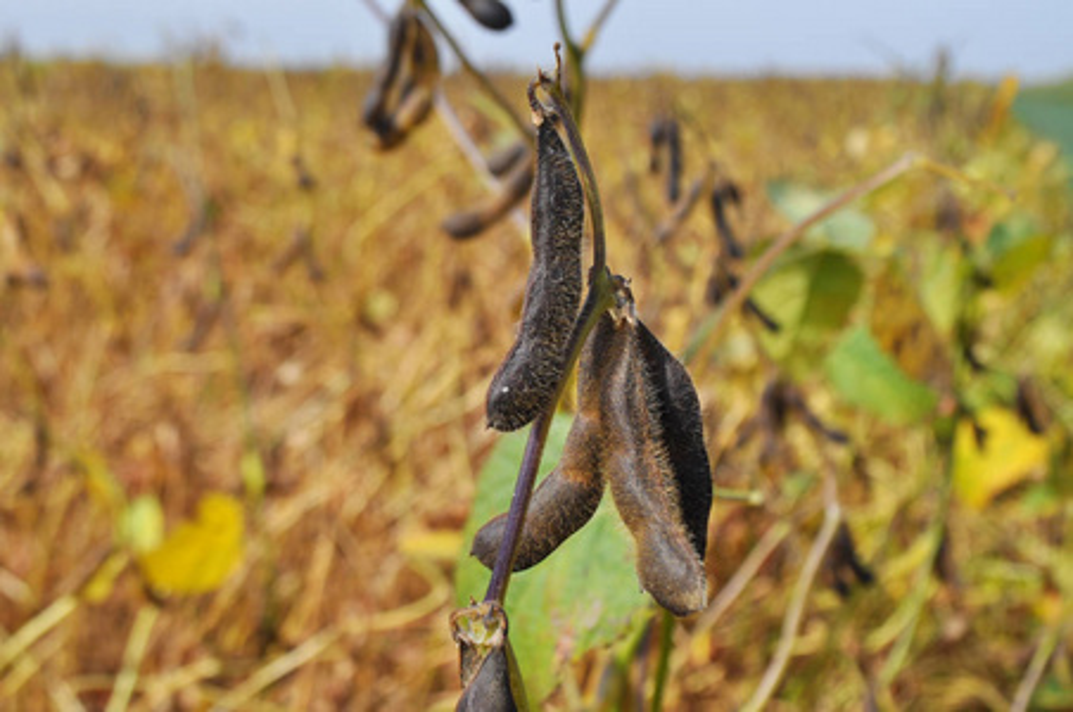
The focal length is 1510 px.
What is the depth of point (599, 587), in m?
0.282
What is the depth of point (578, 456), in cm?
20.6
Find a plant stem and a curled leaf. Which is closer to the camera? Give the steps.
Plant stem: pixel (542, 435), depth ≈ 19.7 cm
Curled leaf: pixel (198, 549), depth ≈ 55.0 cm
Compare the depths: 19.7 < 55.0
Answer: plant stem
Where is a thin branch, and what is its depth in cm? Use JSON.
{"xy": [786, 243], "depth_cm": 32.0}
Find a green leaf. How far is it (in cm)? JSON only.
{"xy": [561, 582], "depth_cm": 28.2}
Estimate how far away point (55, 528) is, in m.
0.640
